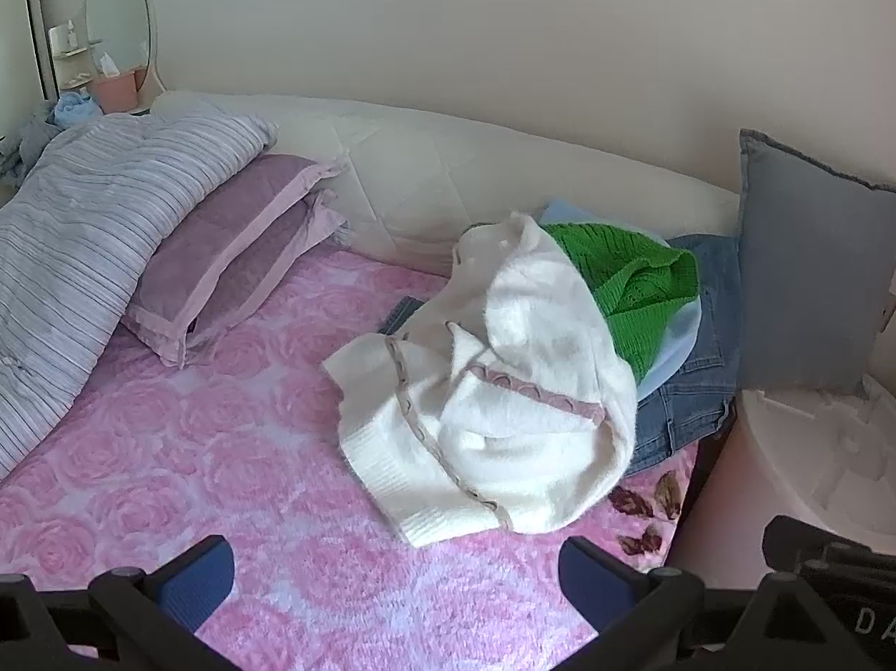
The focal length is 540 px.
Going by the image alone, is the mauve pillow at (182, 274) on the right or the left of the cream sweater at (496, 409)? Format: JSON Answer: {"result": "left"}
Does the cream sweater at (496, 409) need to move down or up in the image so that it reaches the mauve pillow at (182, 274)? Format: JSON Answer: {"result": "up"}
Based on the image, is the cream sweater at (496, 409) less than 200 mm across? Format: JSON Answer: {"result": false}
